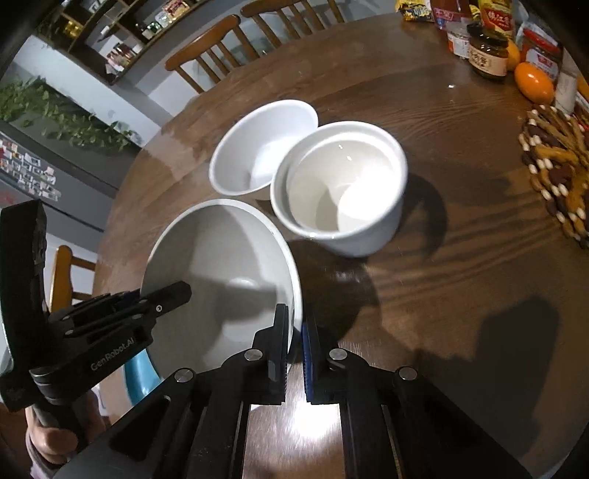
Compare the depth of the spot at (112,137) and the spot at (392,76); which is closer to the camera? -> The spot at (392,76).
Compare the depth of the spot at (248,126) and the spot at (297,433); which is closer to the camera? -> The spot at (297,433).
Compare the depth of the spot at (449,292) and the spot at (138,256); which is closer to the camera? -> The spot at (449,292).
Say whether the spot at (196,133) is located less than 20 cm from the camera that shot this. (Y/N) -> N.
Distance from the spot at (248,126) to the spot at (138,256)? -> 27.8 cm.
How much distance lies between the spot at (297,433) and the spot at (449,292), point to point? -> 15.3 cm.
